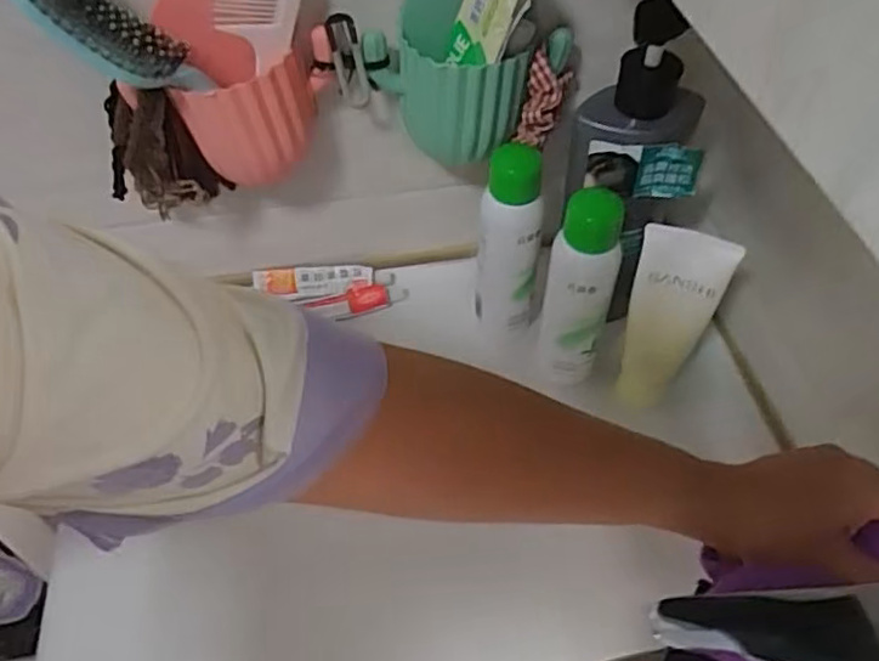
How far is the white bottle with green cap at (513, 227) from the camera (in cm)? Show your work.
Edges: (516, 142), (504, 334)
Actual size ≈ 14.2 cm
Size in pixels = sqrt((516 - 504)^2 + (334 - 142)^2) = 192 px
Focal length ≈ 740 px
Distance = focal length * actual size / size in pixels = 740 * 14.2 / 192 = 54.7 cm
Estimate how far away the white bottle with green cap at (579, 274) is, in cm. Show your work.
Edges: (603, 186), (553, 383)
Actual size ≈ 14.3 cm
Size in pixels = sqrt((603 - 553)^2 + (383 - 186)^2) = 203 px
Distance = focal length * actual size / size in pixels = 740 * 14.3 / 203 = 52.1 cm
